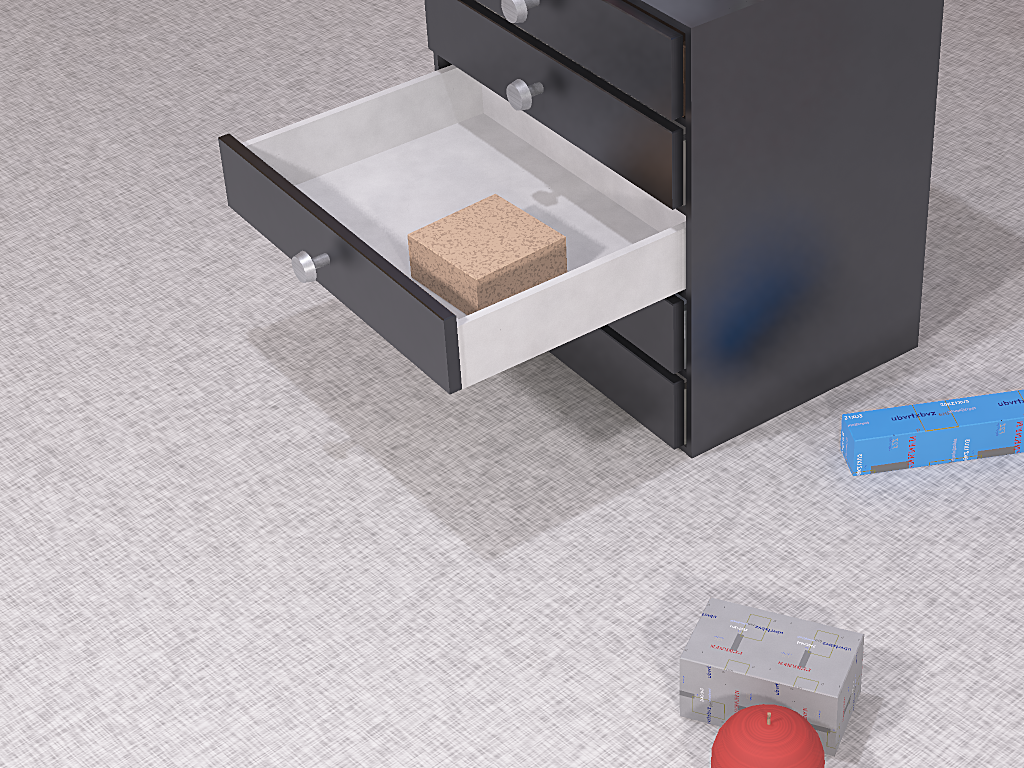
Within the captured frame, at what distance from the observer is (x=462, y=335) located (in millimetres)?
1701

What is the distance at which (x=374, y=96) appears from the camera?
200.4 cm

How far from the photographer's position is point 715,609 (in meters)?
1.671

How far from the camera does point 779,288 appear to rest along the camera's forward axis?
1.882 metres

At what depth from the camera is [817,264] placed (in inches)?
74.68

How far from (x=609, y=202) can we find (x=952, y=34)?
30.91 inches

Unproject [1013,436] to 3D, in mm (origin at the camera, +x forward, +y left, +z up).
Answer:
(1893, -444, -46)

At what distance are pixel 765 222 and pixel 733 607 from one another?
353 millimetres

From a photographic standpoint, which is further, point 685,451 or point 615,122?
point 685,451

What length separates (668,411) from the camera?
1.903m

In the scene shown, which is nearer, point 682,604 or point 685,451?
point 682,604

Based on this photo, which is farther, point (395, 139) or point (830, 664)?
point (395, 139)

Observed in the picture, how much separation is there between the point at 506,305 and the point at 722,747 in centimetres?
39.6

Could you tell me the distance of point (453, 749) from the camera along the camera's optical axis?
1.651m

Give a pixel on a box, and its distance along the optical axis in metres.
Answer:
[485, 254], 1.800 metres

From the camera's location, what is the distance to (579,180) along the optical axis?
197.6 centimetres

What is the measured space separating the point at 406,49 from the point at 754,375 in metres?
0.849

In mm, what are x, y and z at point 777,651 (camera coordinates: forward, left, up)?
(1629, -202, -204)
